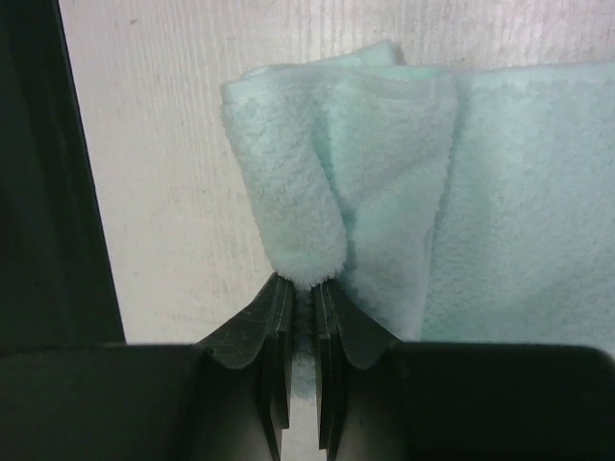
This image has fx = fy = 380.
pixel column 42, row 96 z distance from camera: 7.7 inches
depth to pixel column 99, row 17: 6.7 inches
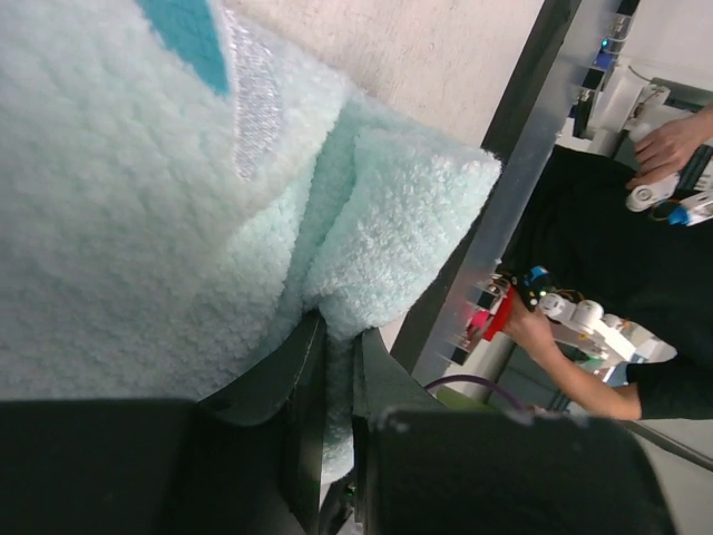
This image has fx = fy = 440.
pixel column 237, row 71 z distance from camera: 2.7 inches
depth to pixel column 318, row 270: 4.8 inches
